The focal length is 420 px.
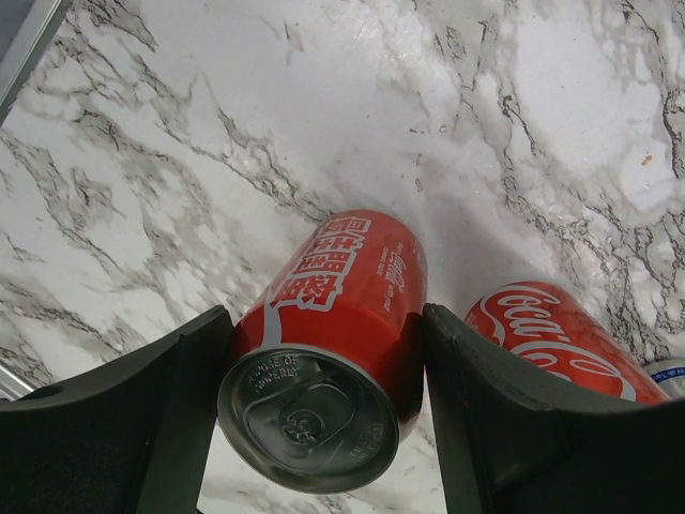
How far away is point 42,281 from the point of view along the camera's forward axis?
0.25 meters

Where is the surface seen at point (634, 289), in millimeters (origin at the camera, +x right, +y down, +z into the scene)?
(148, 14, 214)

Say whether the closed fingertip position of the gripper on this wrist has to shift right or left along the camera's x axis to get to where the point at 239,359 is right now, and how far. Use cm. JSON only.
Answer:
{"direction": "left", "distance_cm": 1.7}

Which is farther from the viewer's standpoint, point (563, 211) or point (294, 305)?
point (563, 211)

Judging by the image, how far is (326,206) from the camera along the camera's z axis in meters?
0.22

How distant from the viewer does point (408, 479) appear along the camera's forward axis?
0.263ft

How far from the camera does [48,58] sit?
20.5cm

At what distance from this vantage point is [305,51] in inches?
7.55

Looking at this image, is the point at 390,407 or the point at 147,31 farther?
the point at 147,31

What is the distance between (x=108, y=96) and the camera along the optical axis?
0.21 metres

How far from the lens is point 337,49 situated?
19.0 centimetres

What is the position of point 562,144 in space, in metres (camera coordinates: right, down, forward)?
(0.101, -0.055, 0.194)

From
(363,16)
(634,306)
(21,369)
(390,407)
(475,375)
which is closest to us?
(475,375)

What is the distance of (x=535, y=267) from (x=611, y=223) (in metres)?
0.04

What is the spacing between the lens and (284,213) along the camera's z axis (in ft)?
0.72

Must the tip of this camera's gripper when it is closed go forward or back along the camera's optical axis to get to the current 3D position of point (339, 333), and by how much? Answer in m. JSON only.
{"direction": "back", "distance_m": 0.039}

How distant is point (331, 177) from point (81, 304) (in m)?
0.17

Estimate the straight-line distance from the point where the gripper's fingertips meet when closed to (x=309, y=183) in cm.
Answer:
8.7

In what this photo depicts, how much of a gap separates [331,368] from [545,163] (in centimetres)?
15.3

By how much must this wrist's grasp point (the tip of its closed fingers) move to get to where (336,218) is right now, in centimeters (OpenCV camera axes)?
(0.3, -3.9, 5.0)

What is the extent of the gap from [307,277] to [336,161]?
0.09 metres

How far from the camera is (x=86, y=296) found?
25.0 centimetres

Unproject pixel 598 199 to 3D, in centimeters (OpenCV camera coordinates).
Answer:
(12.2, -3.0, 20.1)

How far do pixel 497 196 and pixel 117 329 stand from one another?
0.763ft

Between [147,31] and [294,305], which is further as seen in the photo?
[147,31]

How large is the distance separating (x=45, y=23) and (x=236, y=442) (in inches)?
8.91

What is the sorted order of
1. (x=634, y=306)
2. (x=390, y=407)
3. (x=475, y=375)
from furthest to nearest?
(x=634, y=306) → (x=390, y=407) → (x=475, y=375)
